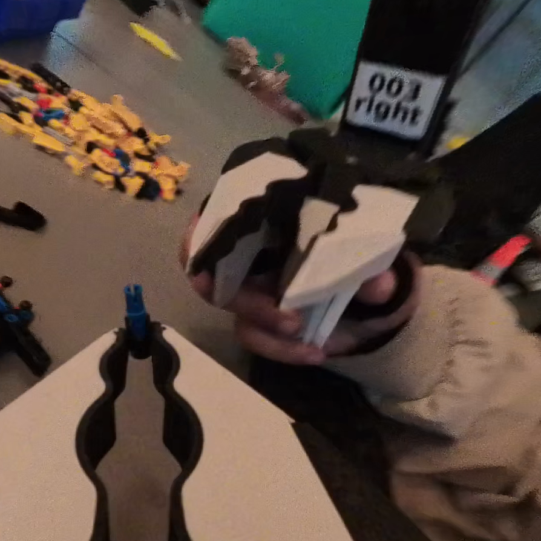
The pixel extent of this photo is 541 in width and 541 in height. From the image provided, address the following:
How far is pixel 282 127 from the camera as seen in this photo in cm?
113.1

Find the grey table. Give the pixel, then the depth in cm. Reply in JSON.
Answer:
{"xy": [81, 249], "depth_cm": 30.8}

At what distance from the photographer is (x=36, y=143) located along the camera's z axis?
363 millimetres

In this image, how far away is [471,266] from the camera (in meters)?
1.989

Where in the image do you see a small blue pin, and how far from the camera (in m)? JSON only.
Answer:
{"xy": [135, 309], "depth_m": 0.133}

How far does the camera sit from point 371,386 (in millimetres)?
316

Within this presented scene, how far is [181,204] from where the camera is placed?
0.472m

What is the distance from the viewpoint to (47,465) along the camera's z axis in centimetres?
7.3

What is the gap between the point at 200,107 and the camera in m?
0.802

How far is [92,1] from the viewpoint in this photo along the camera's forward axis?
0.860m
